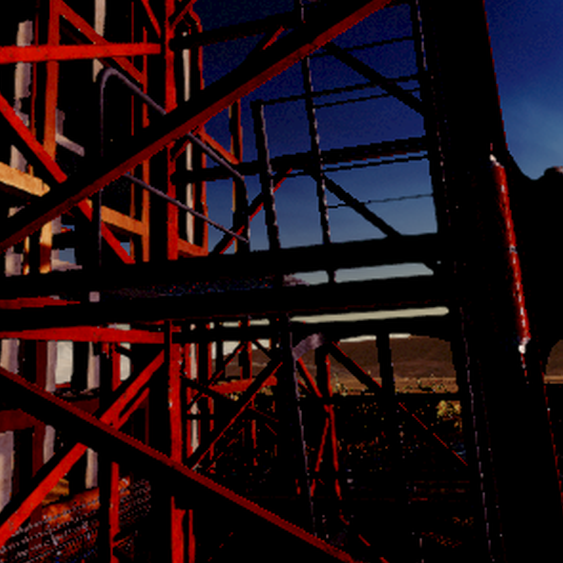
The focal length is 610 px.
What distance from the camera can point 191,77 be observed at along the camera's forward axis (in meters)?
19.6

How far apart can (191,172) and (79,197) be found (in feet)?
8.06

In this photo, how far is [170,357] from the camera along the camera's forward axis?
15.7 feet

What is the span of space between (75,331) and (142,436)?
11.4 m

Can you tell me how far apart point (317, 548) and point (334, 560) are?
6cm

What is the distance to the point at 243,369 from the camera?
22234 millimetres

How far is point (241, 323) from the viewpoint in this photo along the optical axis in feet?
73.6

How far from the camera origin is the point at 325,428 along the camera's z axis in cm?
917

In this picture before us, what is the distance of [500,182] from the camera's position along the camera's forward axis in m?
1.87

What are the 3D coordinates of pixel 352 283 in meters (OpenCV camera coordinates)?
(0.24, 0.00, 2.17)

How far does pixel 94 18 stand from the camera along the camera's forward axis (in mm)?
20504

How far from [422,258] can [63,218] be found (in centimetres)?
2825

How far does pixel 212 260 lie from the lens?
2316mm

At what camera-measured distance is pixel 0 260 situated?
15.6 m

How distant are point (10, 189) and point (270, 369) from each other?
7.96 m

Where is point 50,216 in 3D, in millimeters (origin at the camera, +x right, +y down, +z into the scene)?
(-1007, -289, 2588)

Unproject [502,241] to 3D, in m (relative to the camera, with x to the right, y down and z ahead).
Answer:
(0.65, -0.13, 1.84)

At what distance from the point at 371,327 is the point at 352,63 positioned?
2561 mm
